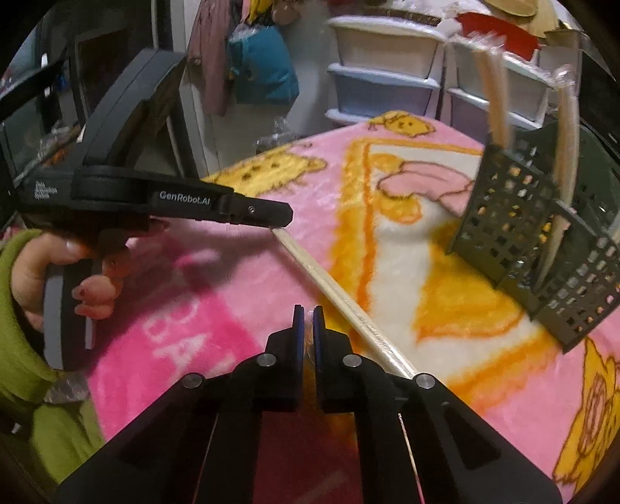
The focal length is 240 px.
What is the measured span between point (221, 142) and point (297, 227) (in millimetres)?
1272

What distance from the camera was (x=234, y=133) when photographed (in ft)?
3.73

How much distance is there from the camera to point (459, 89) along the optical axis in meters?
0.45

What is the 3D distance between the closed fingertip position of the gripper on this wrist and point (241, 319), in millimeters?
52

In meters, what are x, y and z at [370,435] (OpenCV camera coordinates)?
(0.016, 0.047, 0.047)

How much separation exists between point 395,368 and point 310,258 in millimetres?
93

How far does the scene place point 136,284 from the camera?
0.17 metres

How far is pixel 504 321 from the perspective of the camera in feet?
0.45

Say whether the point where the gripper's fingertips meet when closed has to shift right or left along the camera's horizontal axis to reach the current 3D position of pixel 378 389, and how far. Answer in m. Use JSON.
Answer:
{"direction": "right", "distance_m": 0.021}

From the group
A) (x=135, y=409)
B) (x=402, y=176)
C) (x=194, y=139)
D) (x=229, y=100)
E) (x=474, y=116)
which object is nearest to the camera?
(x=135, y=409)

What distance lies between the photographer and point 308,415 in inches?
4.32

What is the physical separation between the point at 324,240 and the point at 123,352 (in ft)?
0.63

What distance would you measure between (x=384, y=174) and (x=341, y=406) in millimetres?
284

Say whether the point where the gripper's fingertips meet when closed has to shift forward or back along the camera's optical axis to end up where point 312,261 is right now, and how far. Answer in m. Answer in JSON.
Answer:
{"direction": "forward", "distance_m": 0.037}

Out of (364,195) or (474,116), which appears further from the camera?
(474,116)

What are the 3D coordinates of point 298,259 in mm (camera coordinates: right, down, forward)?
(-6, 3, 168)

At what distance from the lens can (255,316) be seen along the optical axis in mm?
154

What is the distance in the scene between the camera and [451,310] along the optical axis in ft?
0.49

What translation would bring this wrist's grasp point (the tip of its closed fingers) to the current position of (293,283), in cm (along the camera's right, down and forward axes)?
(-1.1, -1.5, 4.3)

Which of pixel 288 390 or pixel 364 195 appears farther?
pixel 364 195

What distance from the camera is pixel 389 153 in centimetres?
33.8

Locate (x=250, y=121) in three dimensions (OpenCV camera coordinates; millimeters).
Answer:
(-284, -667, 1038)

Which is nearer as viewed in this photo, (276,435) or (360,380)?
(360,380)

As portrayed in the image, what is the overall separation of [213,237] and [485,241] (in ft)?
0.79

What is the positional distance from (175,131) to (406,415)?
153.9 cm

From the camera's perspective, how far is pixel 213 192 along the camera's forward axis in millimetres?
108

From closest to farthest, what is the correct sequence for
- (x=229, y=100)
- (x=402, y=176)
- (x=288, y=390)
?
1. (x=288, y=390)
2. (x=402, y=176)
3. (x=229, y=100)
